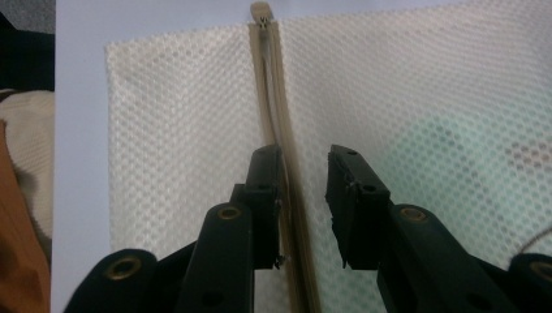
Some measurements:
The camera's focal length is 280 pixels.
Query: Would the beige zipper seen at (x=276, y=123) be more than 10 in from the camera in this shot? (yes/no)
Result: no
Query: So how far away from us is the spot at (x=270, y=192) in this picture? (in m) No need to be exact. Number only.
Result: 0.07
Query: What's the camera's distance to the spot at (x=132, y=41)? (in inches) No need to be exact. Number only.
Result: 6
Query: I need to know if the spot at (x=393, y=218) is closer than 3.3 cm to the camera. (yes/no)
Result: no
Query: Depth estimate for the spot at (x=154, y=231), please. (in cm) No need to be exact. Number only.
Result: 13
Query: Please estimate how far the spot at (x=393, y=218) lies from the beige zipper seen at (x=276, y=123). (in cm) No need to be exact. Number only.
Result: 9
